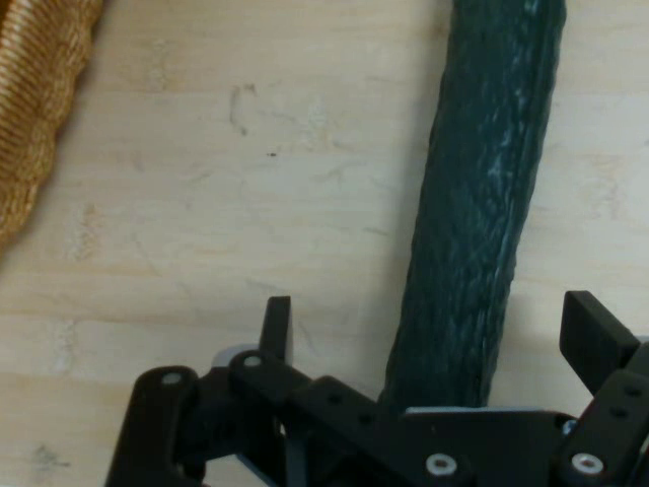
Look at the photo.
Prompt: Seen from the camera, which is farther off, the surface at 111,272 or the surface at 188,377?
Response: surface at 111,272

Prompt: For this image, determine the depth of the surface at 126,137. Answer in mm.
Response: 276

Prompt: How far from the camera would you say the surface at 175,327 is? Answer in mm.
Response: 255

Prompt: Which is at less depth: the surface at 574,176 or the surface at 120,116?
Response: surface at 574,176

